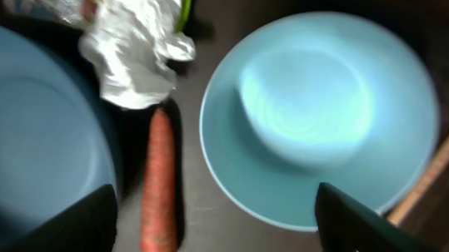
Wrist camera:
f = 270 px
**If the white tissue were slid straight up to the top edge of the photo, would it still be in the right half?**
no

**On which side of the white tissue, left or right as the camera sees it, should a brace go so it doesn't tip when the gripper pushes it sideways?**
left

